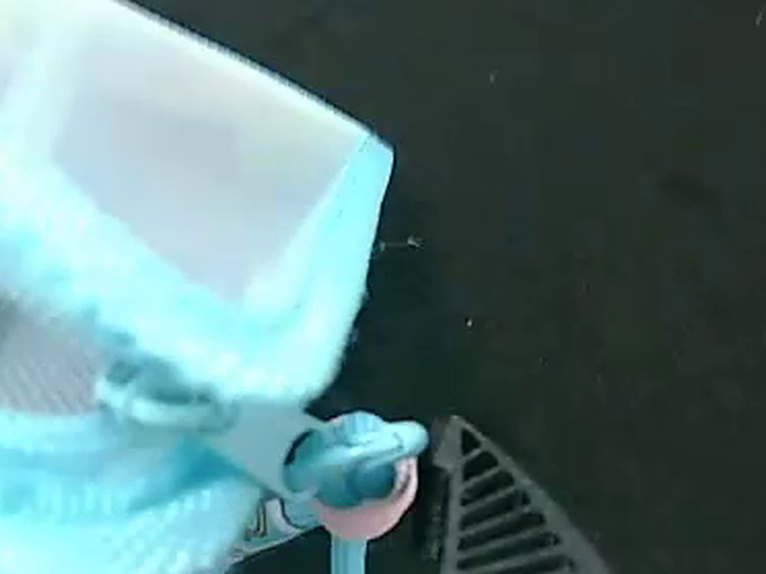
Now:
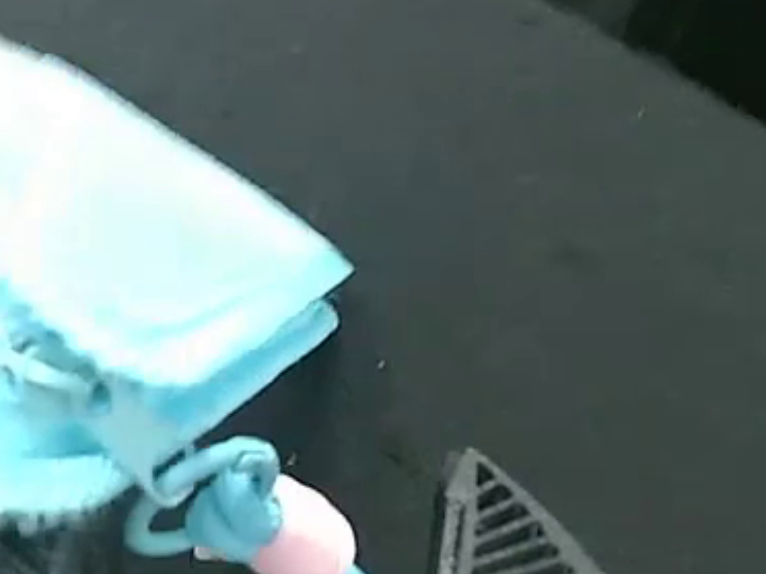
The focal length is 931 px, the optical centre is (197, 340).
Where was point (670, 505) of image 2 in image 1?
out of view
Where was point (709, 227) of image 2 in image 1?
out of view
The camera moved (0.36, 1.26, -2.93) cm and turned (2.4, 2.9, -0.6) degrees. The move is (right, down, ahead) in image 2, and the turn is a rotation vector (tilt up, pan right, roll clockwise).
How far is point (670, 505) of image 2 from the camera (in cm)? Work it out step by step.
Same point in image 1: out of view, so can't triangulate
Depth by eye ≈ 26.5 cm
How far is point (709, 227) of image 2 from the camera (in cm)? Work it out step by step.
Same point in image 1: out of view, so can't triangulate
Depth by eye ≈ 32.7 cm
